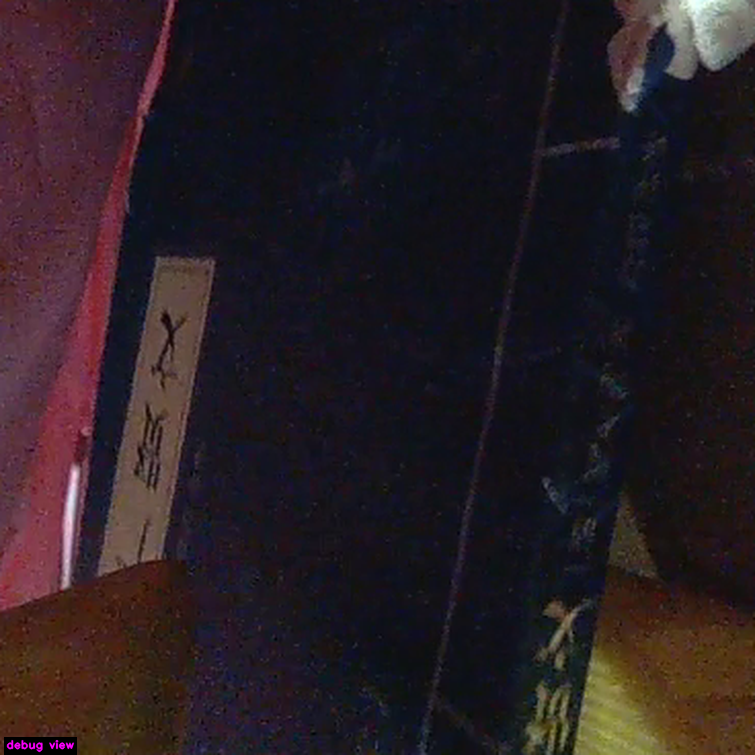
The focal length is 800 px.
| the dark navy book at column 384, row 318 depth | 0.089 metres. |
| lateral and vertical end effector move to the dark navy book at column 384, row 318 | Right: 0.003 metres, up: 0.032 metres. |
